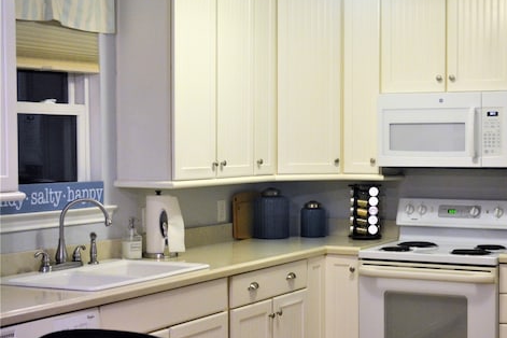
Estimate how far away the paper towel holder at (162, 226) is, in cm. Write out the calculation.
Edge pixels: (158, 194), (160, 257)
Physical span ≈ 28.3 cm
Span in the image = sqrt((160 - 158)^2 + (257 - 194)^2) = 63 px
Focal length ≈ 900 px
Depth = focal length * physical span / span in the image = 900 * 28.3 / 63 = 404.3 cm
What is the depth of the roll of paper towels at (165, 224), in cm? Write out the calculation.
Edge pixels: (164, 195), (165, 253)
Physical span ≈ 26.1 cm
Span in the image = sqrt((165 - 164)^2 + (253 - 195)^2) = 58 px
Depth = focal length * physical span / span in the image = 900 * 26.1 / 58 = 405.0 cm
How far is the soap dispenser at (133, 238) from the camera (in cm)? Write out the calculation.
Edge pixels: (132, 217), (132, 259)
Physical span ≈ 18.3 cm
Span in the image = 259 - 217 = 42 px
Depth = focal length * physical span / span in the image = 900 * 18.3 / 42 = 392.1 cm
